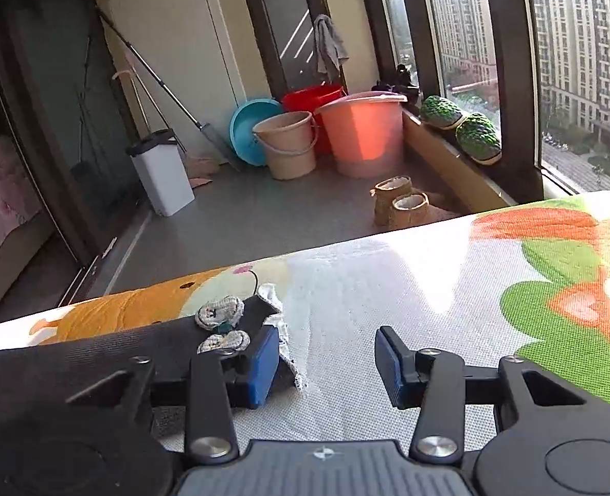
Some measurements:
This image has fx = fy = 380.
Identify whichever of point (x=247, y=178) and the bare table cover at (x=449, y=285) lies farther from the camera.
point (x=247, y=178)
Point (x=468, y=188): less than 240 centimetres from camera?
yes
Verify: point (x=120, y=249) has smaller depth from the camera than point (x=323, y=431).
no
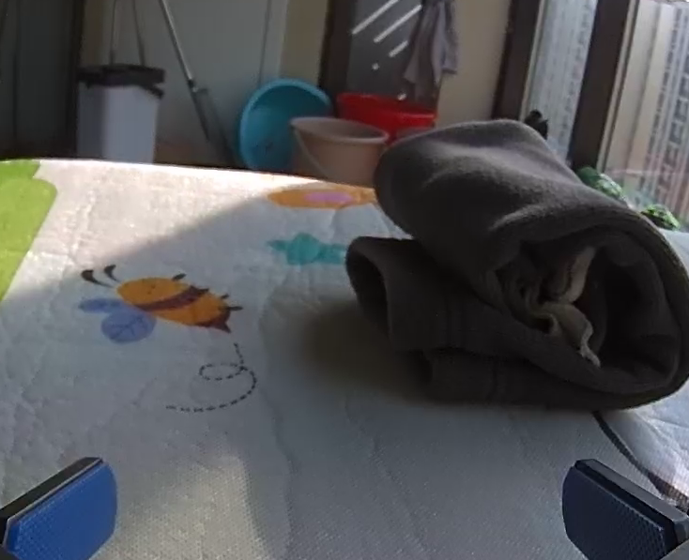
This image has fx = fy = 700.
Identify whichever of point (x=18, y=22) and point (x=292, y=76) lies farther from the camera.
point (x=292, y=76)
The mat at (x=185, y=238): less than 28 centimetres from camera?
no
Verify: point (x=590, y=134) has smaller depth from the camera than point (x=454, y=427).
no
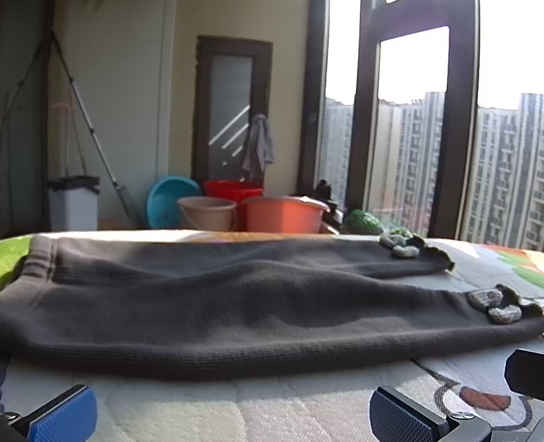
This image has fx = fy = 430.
Identify whichever of point (x=296, y=224) and point (x=423, y=18) lies farther from the camera.
point (x=296, y=224)
The cartoon-print mat at (x=208, y=440): less than 9.1 centimetres from camera?
no
Verify: point (x=193, y=246) has smaller depth from the camera than point (x=297, y=34).
yes
